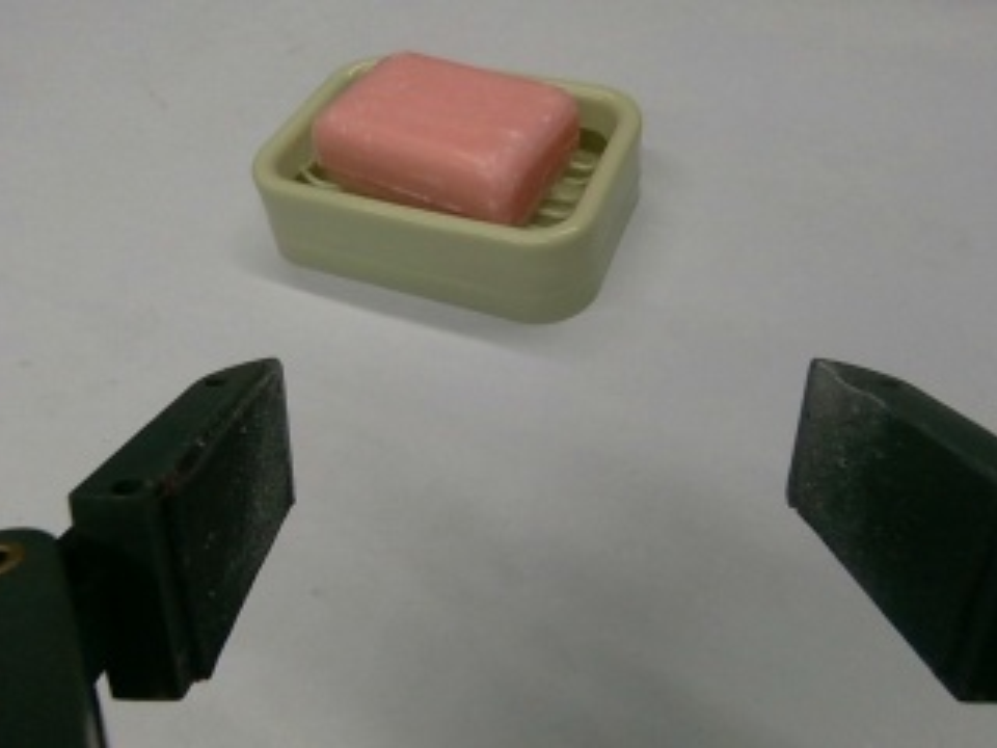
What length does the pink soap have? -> 8.0 cm
